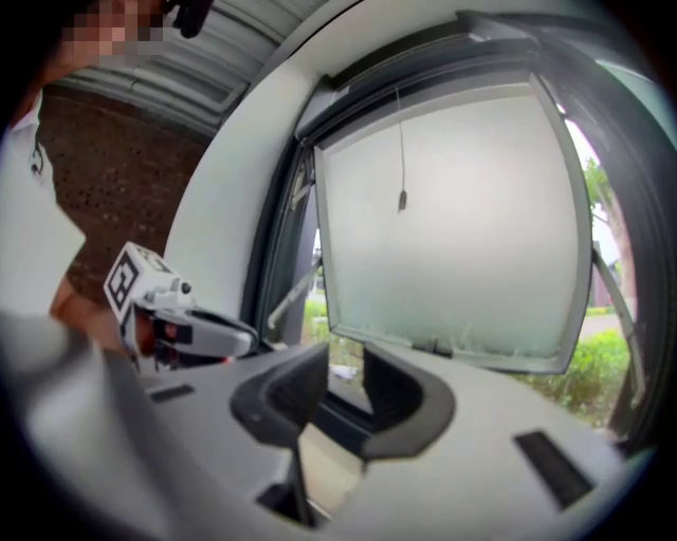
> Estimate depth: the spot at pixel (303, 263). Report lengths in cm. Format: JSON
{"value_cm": 59.6}
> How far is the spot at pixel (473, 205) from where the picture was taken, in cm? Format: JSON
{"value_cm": 31.4}
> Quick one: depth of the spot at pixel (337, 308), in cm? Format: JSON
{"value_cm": 65.5}
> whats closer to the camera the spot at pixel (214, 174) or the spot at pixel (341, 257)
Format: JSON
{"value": "spot at pixel (214, 174)"}
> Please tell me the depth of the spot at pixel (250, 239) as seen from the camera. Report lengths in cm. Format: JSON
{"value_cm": 47.2}
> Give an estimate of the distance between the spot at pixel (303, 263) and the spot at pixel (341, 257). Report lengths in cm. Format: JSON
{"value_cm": 14.8}
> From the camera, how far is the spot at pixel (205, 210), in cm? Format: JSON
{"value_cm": 35.9}
